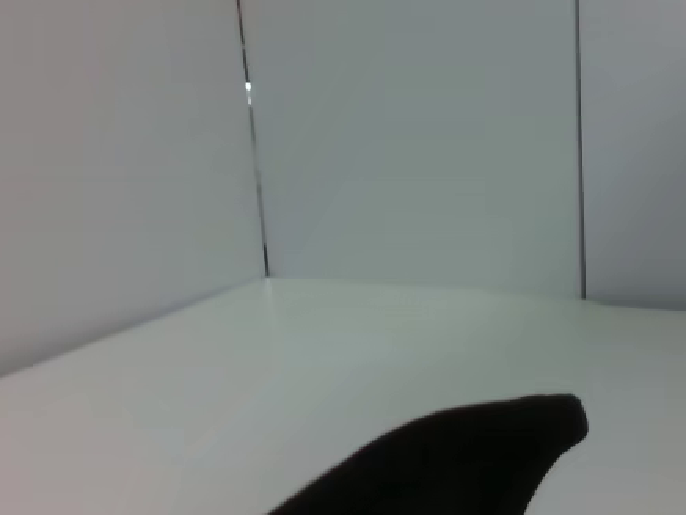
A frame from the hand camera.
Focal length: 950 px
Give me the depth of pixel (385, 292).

The depth is 1.050 m.

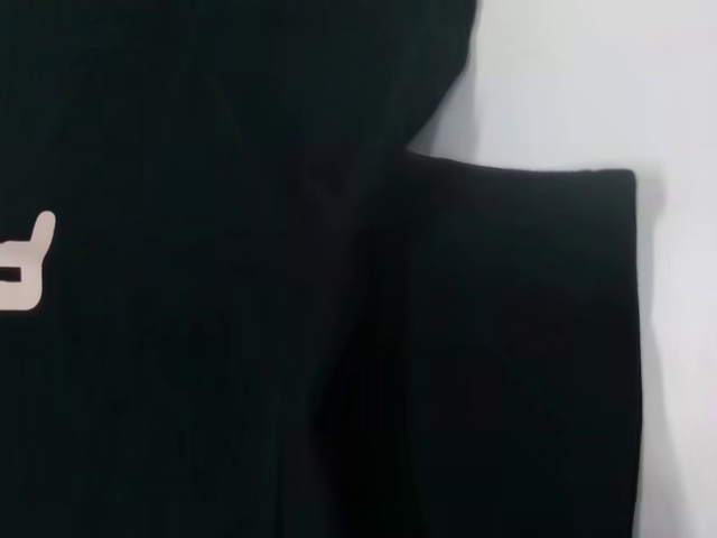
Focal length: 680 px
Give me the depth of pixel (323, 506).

The depth is 0.227 m.

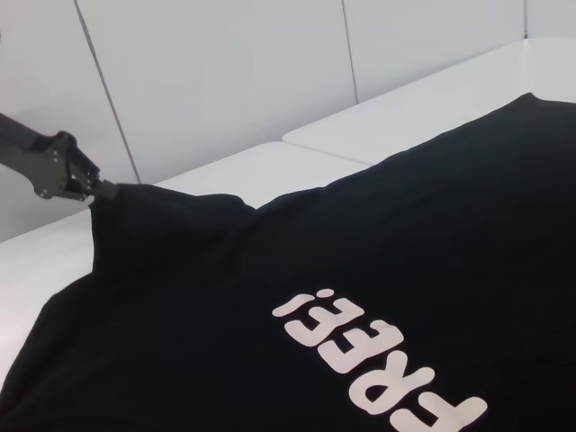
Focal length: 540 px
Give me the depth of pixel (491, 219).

The depth is 0.474 m.

